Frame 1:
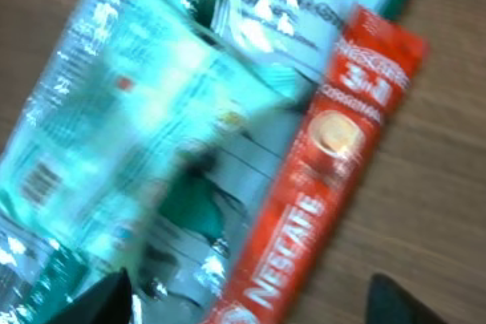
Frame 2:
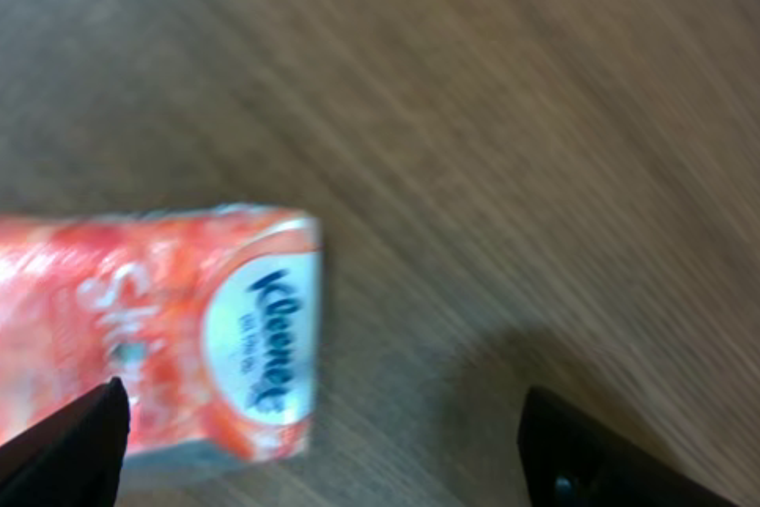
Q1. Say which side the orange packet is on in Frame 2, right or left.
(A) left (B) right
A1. A

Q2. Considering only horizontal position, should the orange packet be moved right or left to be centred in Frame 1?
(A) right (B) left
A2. B

